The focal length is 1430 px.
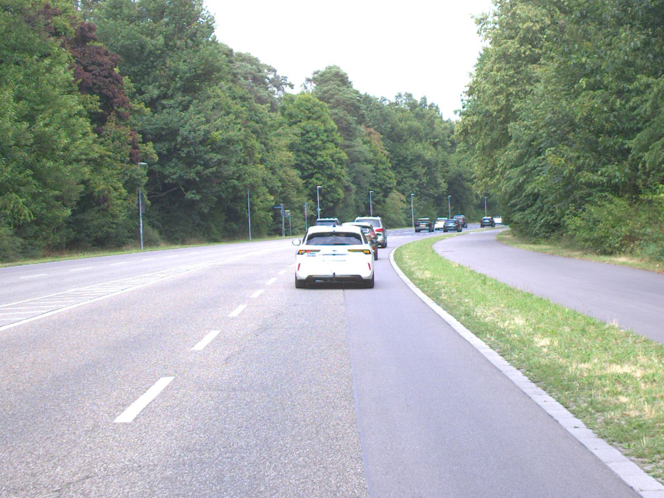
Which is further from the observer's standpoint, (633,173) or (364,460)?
(633,173)

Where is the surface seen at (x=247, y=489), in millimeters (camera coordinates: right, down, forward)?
(-477, 1350, 8123)

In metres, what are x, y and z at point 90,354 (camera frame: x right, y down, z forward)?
(-2.73, 1.18, 16.24)

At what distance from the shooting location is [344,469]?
8.74m

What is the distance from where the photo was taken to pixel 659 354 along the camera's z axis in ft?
49.5

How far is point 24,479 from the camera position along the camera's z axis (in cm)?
835

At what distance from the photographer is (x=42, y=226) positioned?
68.4 meters

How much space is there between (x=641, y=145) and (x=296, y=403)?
37.2 m

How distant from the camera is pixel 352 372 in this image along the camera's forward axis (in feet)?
46.1

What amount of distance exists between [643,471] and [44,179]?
60.3m

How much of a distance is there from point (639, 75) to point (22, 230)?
29514mm

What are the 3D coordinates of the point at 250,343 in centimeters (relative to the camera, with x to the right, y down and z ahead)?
(-98, 113, 1731)

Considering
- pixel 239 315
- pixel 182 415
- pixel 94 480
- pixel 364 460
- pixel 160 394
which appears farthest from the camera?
pixel 239 315

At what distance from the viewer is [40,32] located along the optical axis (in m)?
69.4

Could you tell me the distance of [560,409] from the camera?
1160 centimetres

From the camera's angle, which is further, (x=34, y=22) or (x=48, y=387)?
(x=34, y=22)

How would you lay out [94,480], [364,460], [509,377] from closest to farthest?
[94,480], [364,460], [509,377]

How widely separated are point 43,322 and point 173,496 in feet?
45.5

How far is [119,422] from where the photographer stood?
10.7m

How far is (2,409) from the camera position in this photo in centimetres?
1153

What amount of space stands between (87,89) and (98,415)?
68.7m

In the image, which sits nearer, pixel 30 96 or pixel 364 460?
pixel 364 460

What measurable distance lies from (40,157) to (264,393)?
56.6 m
